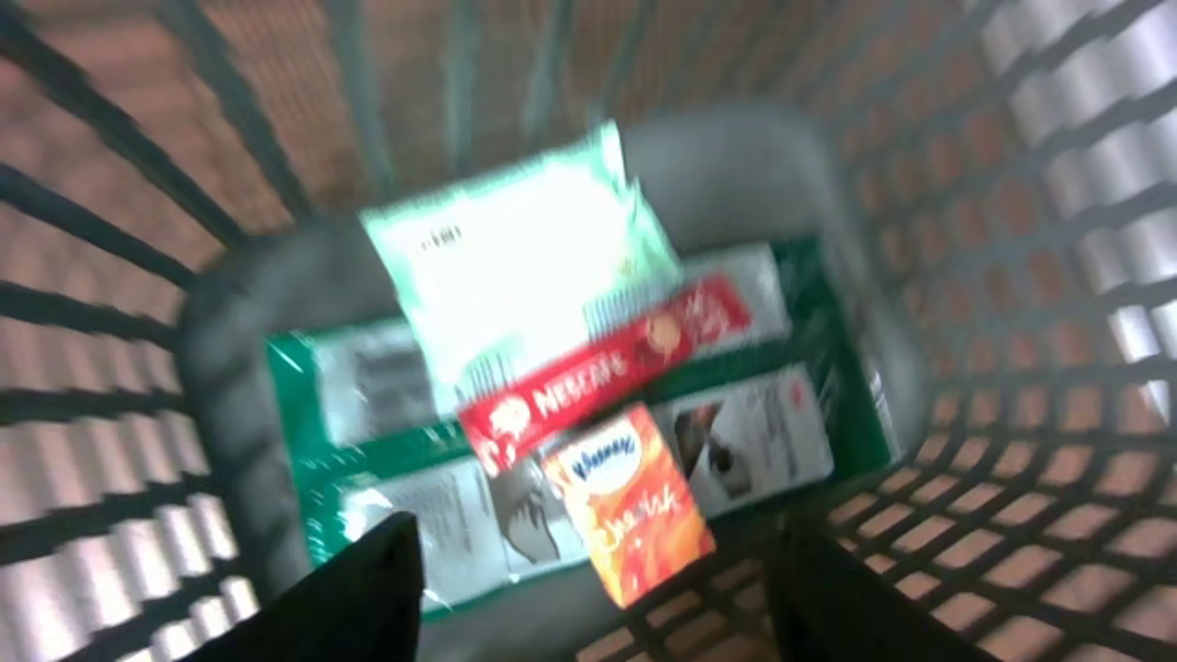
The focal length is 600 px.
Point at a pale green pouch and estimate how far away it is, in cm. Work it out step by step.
Location: (525, 249)
Endpoints: (405, 314), (653, 215)
Size in pixels = √((653 − 405)² + (314 − 215)²) = 267 px
Physical size ≈ 13.3 cm
Distance = focal length × physical size / size in pixels = 600 × 13.3 / 267 = 29.9 cm
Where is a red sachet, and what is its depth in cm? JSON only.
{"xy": [598, 368], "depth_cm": 29.1}
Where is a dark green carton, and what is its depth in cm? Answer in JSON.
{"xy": [368, 398], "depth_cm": 27.0}
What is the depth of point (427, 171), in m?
0.278
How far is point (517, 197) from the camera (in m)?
0.289
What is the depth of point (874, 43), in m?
0.297
